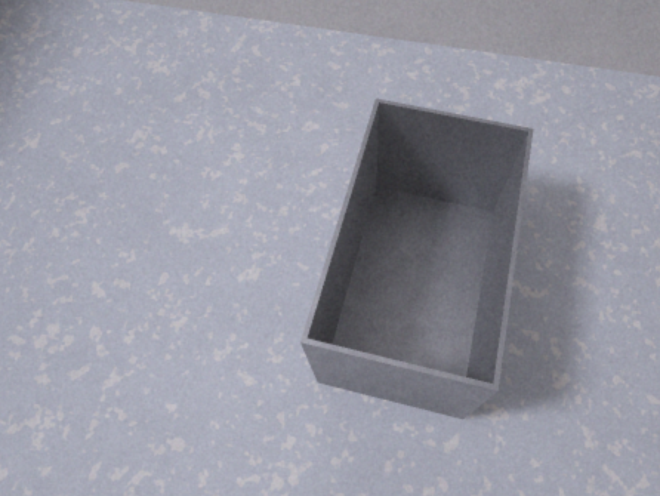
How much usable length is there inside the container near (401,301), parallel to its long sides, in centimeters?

15

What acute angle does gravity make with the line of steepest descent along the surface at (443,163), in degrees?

0

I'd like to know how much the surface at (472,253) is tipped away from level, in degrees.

0

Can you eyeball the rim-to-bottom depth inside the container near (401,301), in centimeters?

9

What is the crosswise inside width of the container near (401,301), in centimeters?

9

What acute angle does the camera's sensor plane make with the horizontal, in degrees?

26

